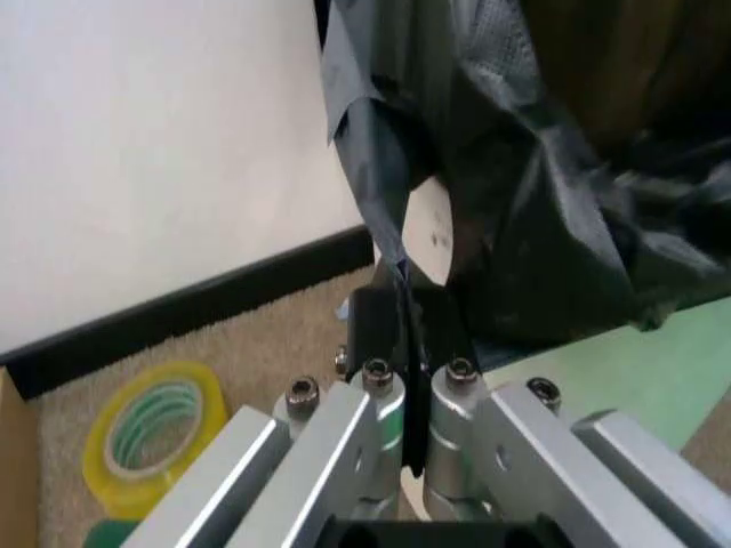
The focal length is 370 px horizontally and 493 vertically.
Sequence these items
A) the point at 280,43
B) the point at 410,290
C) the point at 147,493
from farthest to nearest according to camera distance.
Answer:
the point at 280,43 > the point at 147,493 > the point at 410,290

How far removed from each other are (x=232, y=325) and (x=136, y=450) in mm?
149

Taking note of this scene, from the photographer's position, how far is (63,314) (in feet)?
1.305

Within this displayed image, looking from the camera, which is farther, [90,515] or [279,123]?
[279,123]

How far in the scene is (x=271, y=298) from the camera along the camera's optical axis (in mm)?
491

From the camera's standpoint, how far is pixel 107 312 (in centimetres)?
41.7

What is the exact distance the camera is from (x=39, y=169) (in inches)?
13.19

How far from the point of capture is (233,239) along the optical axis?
17.43 inches

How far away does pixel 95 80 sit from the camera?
326 millimetres

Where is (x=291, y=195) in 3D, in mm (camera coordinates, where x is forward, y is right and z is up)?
(451, -86, 76)

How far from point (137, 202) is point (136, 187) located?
12 millimetres

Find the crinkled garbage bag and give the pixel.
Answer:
(536, 171)

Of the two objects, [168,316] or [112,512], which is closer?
[112,512]

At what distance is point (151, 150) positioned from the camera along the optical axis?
1.203ft

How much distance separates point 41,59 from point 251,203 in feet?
0.658

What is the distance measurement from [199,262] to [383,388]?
398 millimetres

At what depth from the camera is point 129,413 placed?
1.163ft

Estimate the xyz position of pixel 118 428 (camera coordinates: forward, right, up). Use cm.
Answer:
(34.1, -22.6, -10.4)
